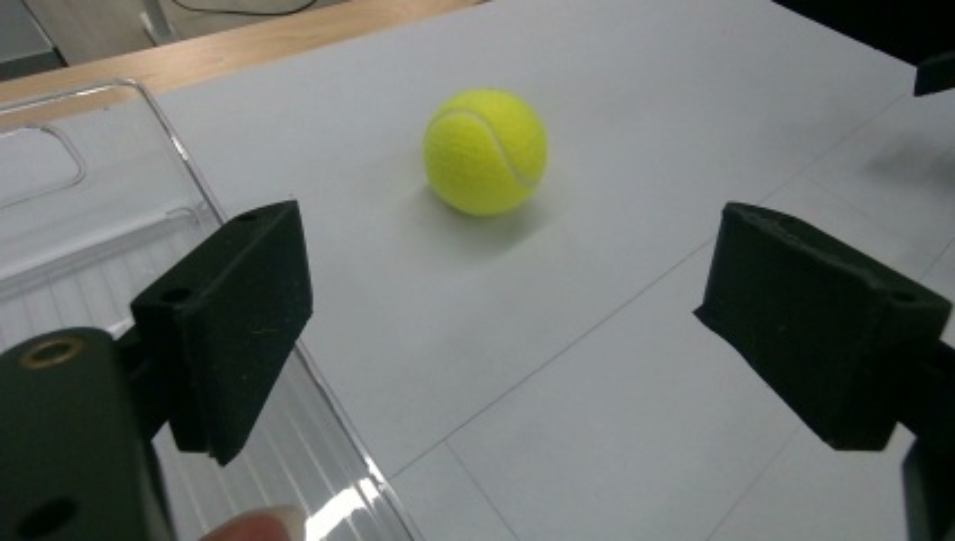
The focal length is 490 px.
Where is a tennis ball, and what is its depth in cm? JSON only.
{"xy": [485, 138], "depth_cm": 23.4}
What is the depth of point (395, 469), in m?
0.187
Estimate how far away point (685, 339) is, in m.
0.241
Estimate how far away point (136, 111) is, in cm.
31.2
